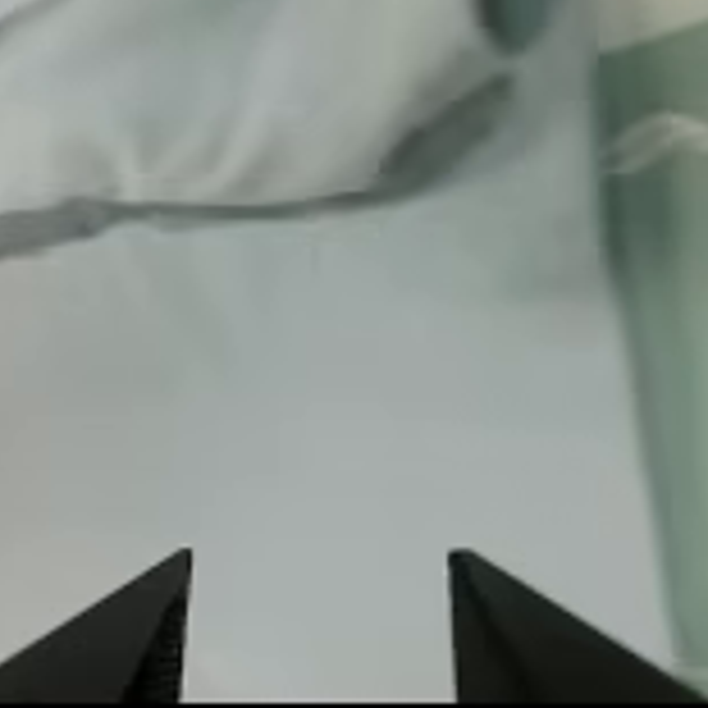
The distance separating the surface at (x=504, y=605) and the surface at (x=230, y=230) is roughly 6.0 inches.
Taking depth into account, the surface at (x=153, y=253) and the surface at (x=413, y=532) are 4.4 inches apart.
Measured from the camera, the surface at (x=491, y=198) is 9.2 inches away.
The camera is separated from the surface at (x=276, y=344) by 11.4 inches.
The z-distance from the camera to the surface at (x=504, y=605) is 6.6 inches.
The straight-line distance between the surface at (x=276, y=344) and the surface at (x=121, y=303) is 2.5 inches.
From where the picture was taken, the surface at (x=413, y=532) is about 10.9 inches away.
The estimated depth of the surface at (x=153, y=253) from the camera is 12.2 inches.
